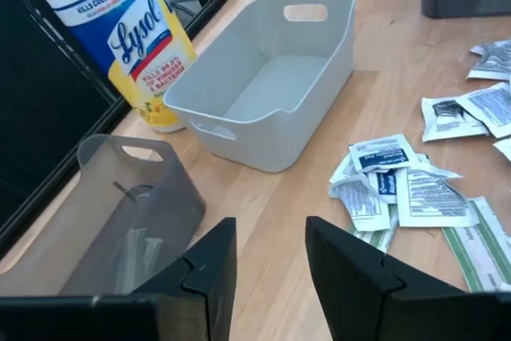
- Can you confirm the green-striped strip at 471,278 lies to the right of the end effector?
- Yes
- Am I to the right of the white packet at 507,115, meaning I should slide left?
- No
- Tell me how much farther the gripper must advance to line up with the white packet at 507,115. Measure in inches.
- The fingertips would come level with the white packet at 507,115 after a forward move of 5.9 inches.
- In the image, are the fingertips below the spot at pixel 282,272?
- No.
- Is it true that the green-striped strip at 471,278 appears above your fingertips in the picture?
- No.
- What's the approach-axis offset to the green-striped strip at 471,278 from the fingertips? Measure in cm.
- The gripper's remaining advance to be level with the green-striped strip at 471,278 is 6.5 centimetres.
